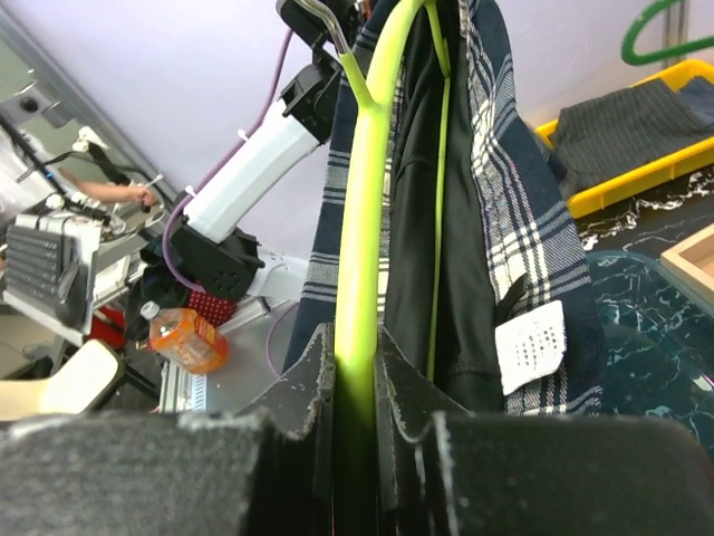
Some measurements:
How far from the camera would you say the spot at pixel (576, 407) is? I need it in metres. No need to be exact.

0.17

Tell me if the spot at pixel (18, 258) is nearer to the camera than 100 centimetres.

Yes.

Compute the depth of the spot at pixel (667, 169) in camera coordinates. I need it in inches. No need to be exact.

29

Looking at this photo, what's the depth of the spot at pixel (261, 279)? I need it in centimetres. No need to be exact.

59

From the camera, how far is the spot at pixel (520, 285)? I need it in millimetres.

191

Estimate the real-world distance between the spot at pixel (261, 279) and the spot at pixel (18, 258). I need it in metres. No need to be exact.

0.51

